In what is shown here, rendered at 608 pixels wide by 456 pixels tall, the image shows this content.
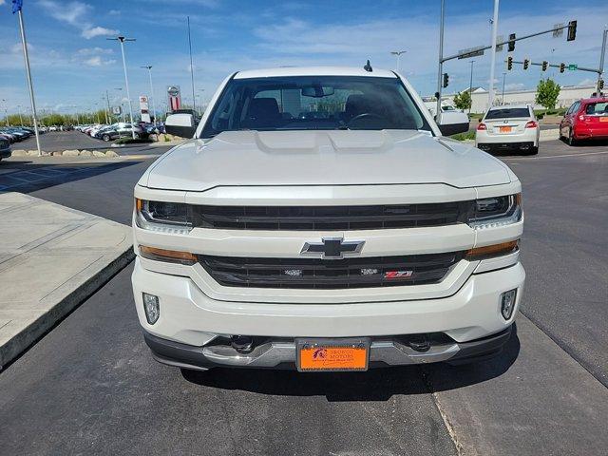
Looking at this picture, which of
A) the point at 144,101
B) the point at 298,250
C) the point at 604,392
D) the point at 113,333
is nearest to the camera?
the point at 298,250

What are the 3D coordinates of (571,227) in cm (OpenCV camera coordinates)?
(362, -1, 648)

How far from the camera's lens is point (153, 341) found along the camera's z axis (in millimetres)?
2475

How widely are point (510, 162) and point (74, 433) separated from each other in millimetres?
13859

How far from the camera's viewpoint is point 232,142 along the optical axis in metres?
3.00

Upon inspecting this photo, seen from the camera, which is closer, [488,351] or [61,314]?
[488,351]

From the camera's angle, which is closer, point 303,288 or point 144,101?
point 303,288

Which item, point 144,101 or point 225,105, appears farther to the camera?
point 144,101

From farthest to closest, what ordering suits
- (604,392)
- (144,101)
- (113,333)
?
(144,101)
(113,333)
(604,392)

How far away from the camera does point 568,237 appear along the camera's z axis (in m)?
5.98

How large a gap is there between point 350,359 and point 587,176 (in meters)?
10.9

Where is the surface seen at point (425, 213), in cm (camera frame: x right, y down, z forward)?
(57, -7, 226)

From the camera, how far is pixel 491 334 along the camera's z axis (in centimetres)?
243

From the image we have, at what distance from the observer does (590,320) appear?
366cm

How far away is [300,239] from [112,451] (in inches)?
55.7

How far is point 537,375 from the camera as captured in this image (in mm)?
2961

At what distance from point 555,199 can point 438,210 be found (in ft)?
23.7

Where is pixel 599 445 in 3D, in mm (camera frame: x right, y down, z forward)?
(1441, 1057, 2332)

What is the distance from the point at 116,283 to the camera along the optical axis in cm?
471

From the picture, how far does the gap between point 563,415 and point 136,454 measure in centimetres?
223

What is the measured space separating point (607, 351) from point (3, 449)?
3640 millimetres

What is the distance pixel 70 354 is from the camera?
335cm

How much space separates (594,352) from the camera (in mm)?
3195
